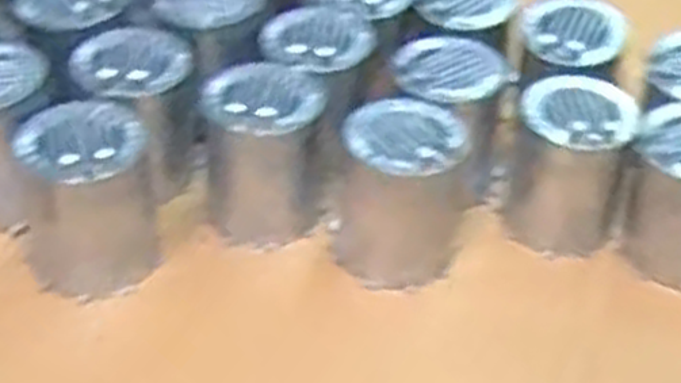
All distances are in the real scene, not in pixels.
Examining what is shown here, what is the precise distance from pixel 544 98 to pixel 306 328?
24.4 cm

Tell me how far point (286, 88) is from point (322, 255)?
0.424ft

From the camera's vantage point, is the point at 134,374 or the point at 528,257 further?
the point at 528,257

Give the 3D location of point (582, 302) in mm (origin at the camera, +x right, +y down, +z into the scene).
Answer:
(183, 84, 791)

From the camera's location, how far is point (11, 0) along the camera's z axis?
0.868m

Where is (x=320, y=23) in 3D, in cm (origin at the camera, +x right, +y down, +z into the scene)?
(-1.6, -13.6, 85.6)

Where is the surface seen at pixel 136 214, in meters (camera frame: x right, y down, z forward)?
(-0.142, 0.016, 0.751)

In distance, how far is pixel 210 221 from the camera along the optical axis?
0.827 m

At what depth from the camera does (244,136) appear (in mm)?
750

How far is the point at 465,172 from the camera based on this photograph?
0.822 meters

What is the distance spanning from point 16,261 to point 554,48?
1.449 feet

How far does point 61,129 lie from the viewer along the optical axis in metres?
0.741

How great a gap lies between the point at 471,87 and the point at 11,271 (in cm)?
36.5

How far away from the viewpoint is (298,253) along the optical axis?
2.645 feet

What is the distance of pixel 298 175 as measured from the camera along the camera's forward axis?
0.804 m

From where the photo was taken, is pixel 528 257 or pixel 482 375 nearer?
pixel 482 375

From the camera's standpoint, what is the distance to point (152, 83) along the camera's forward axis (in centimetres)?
77.7

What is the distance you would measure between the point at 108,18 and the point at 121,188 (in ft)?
0.589

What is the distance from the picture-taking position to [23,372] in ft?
2.370

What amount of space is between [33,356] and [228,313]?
0.132 meters

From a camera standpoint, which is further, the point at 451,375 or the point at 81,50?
the point at 81,50
